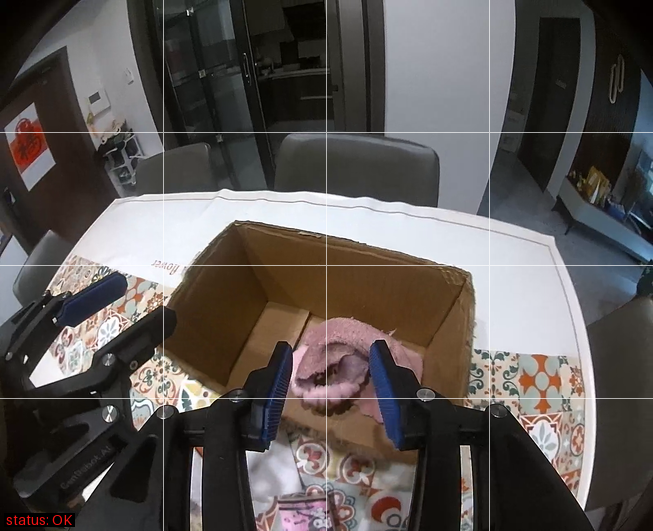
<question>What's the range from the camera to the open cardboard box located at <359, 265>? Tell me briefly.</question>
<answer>Around 21.4 centimetres.</answer>
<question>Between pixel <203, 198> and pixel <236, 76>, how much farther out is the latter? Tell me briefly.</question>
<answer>Around 45.9 centimetres deeper.</answer>
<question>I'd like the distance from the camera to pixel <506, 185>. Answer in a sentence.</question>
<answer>It's about 180.2 centimetres away.</answer>
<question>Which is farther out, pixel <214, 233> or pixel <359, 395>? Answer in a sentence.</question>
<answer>It's pixel <214, 233>.</answer>
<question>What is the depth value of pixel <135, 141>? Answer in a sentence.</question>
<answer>It's about 128.4 centimetres away.</answer>
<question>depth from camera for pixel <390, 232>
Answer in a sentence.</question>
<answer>The camera is 42.5 centimetres from pixel <390, 232>.</answer>
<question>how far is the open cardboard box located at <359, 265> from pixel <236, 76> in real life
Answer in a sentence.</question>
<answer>That's roughly 152.5 centimetres.</answer>
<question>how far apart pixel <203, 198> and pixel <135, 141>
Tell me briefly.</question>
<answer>Just about 164.8 centimetres.</answer>
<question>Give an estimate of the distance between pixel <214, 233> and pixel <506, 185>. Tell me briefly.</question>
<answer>Close to 243.9 centimetres.</answer>
